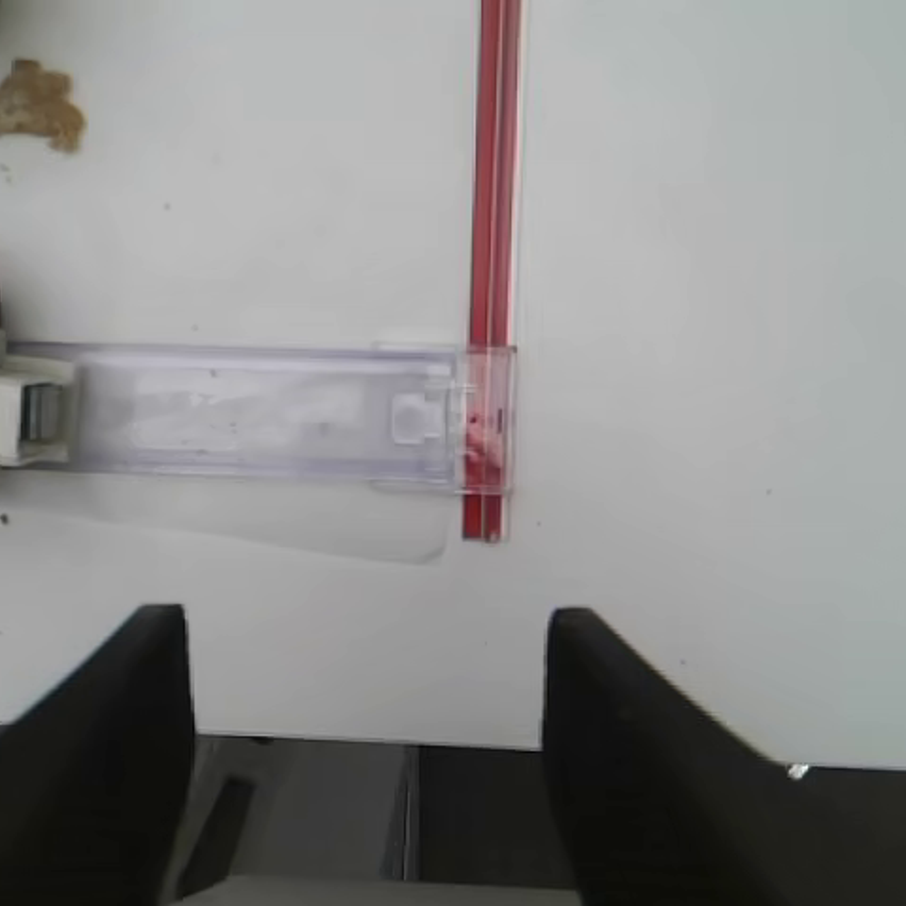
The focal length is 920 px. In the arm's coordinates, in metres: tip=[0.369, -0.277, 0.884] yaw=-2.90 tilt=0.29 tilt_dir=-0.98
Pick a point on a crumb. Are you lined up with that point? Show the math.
Crumb: pixel (31, 102)
Spot straight below the gripper: (413, 499)
Offset right in the picture ≈ -0.100 m
Offset up in the picture ≈ 0.102 m
Picture right, in the arm's axes = (cos(yaw), sin(yaw)) = (cos(-2.90), sin(-2.90)) = (-0.971, -0.239)
Picture up, in the arm's axes = (-sin(yaw), cos(yaw)) = (0.239, -0.971)
Move = offset right · picture right + offset up · picture up = -0.100 · (-0.971, -0.239) + 0.102 · (0.239, -0.971) = (0.121, -0.075) m
Target = tip + move = (0.369, -0.277) + (0.121, -0.075) = (0.490, -0.352) m
Distance to move = √(0.121² + (-0.075)²) = 0.142 m
Lined up (within 0.02 m)? 0.142 ≥ 0.02, so no
